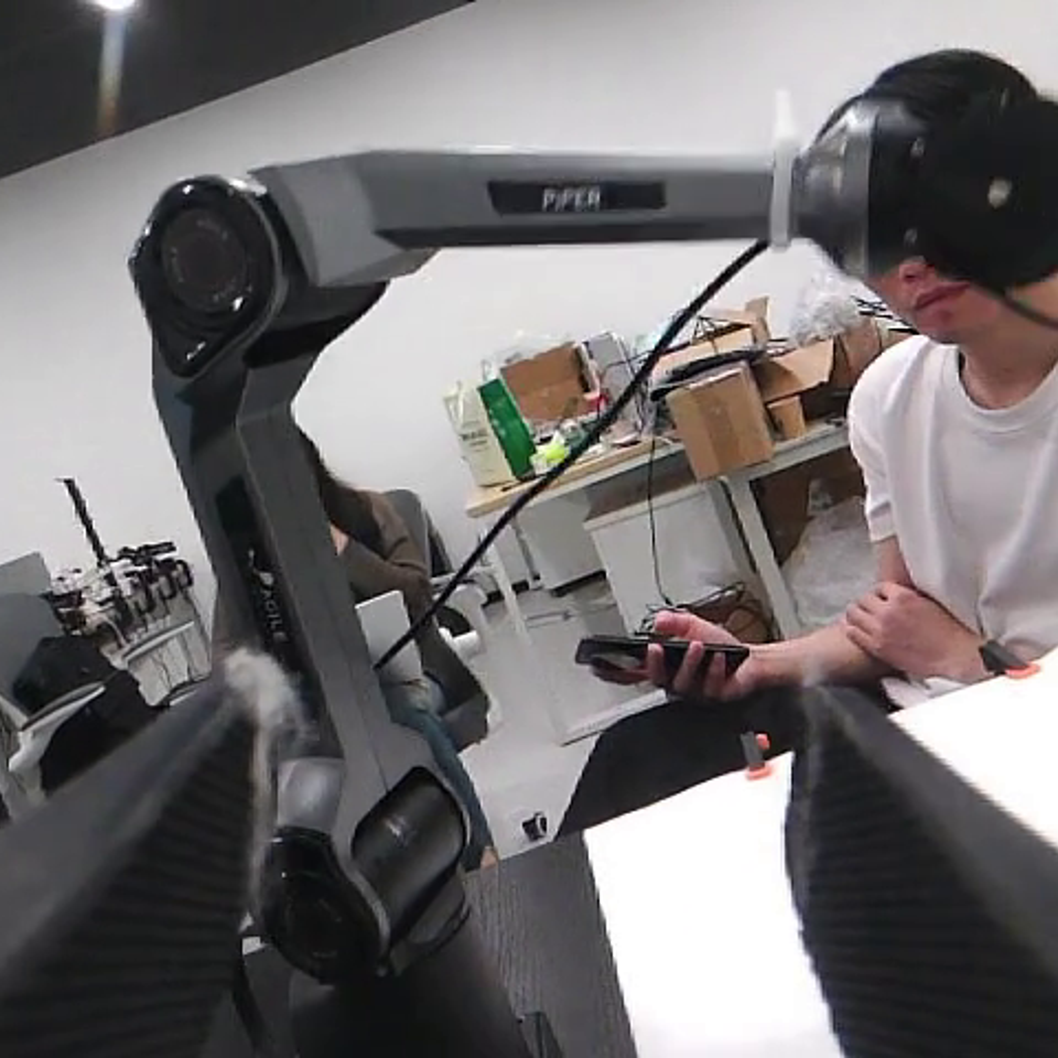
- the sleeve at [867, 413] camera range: 4 ft
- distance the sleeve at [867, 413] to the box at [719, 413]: 4 ft
